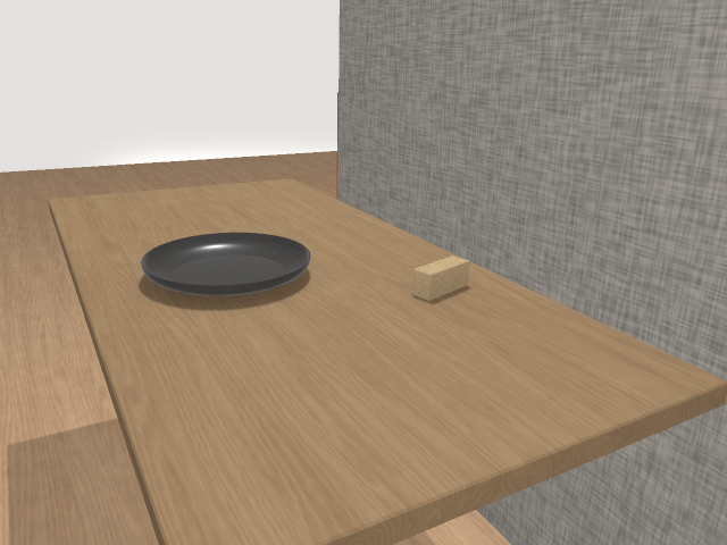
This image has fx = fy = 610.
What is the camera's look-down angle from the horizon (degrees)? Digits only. 20
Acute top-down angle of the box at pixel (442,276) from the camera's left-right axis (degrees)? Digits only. 45
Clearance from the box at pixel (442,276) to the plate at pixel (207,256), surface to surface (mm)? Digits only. 154
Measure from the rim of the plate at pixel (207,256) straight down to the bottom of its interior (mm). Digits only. 28
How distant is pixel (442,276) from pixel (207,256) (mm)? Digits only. 385
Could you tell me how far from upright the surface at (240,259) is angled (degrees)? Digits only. 89
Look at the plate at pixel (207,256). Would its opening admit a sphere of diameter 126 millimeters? Yes
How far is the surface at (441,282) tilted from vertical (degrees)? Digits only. 0
